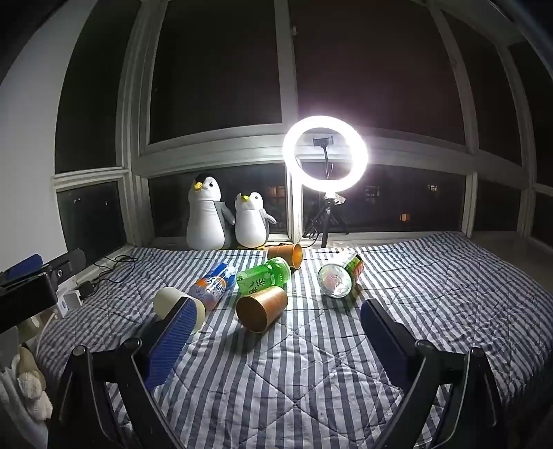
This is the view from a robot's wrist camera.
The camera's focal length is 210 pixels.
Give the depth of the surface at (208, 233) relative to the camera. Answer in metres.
The surface at (208, 233) lies at roughly 0.736 metres from the camera.
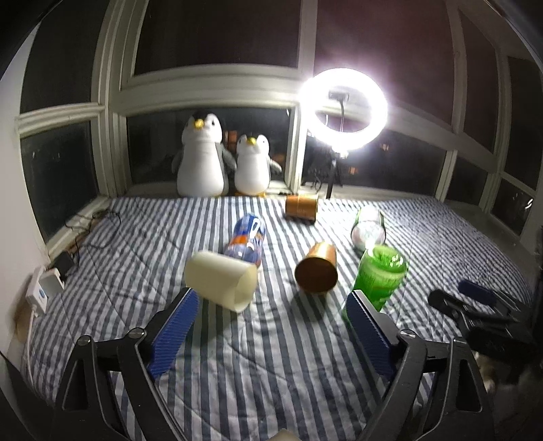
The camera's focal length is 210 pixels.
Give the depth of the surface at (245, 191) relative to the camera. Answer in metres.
The surface at (245, 191) lies at roughly 0.686 metres from the camera.
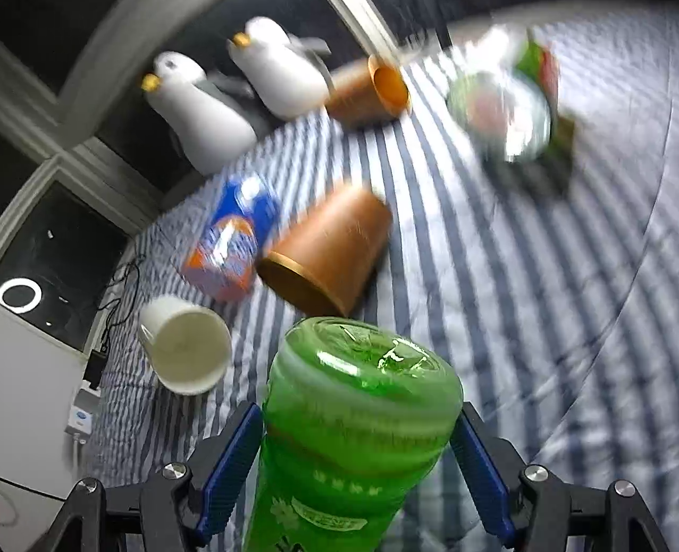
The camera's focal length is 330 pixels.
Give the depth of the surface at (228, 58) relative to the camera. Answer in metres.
The surface at (228, 58) lies at roughly 0.495 metres from the camera.
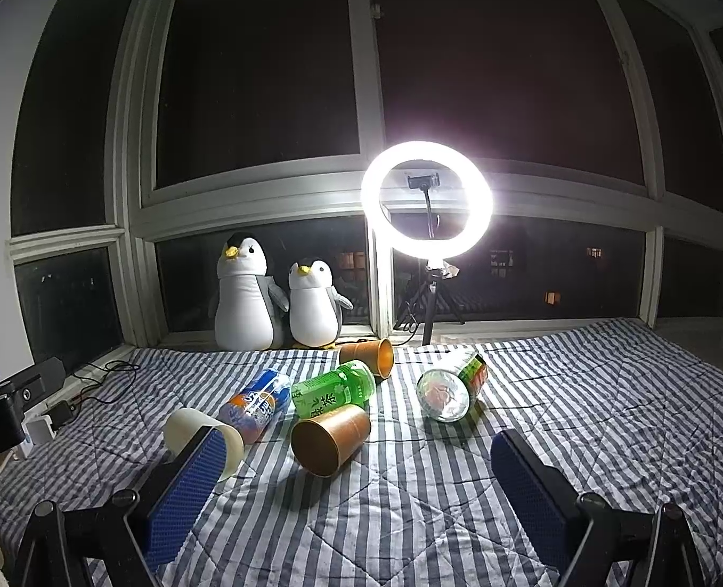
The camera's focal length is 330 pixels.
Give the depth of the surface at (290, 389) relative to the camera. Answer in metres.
The surface at (290, 389) lies at roughly 0.459 metres from the camera.
